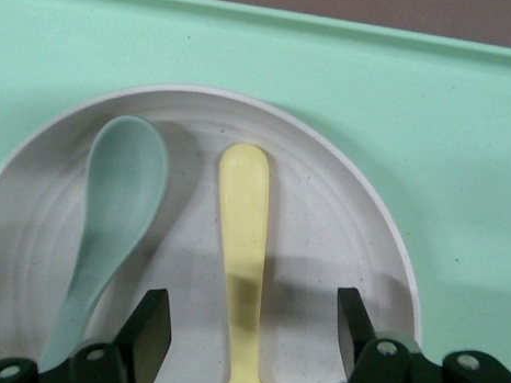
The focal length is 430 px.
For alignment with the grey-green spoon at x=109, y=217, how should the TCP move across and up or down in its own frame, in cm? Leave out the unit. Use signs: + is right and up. [-6.4, 2.9]
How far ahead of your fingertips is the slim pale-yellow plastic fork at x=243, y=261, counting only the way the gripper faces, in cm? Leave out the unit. 2.5
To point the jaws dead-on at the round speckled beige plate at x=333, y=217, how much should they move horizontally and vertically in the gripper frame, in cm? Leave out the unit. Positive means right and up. [3.5, 2.7]
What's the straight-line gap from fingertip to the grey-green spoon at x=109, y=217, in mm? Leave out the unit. 74
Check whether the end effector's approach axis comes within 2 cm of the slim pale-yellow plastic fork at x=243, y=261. yes
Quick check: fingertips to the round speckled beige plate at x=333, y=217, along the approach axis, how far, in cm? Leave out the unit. 3.1
